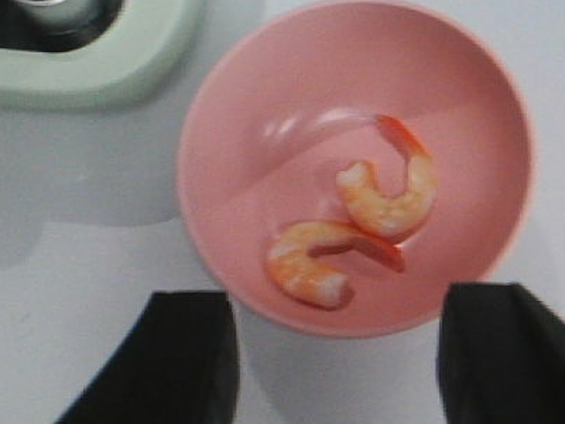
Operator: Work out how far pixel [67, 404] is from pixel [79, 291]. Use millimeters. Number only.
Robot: 47
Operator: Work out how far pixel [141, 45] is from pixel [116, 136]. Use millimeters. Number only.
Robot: 68
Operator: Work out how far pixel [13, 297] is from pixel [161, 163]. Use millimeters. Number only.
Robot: 87
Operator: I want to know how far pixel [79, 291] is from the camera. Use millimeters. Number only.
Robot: 319
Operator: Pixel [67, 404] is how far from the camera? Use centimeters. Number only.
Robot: 30.7
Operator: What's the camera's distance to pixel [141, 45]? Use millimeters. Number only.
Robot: 282
